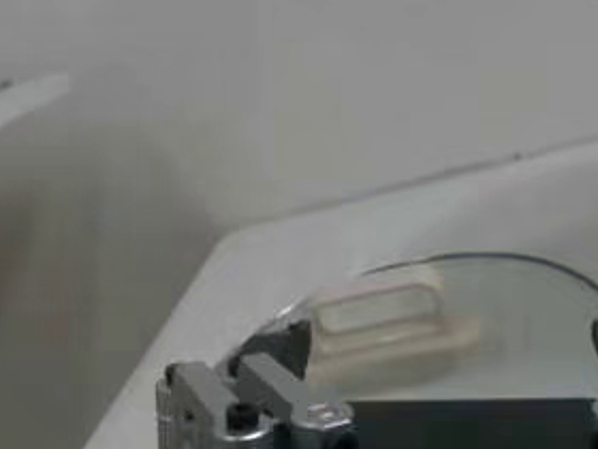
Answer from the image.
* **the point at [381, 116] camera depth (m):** 0.703
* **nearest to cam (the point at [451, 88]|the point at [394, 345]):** point at [394, 345]
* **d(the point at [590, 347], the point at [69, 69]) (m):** 0.575
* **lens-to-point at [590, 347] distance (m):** 0.393
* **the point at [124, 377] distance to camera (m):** 0.885
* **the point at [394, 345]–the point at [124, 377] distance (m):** 0.546
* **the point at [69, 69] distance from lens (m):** 0.740
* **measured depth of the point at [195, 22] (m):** 0.697
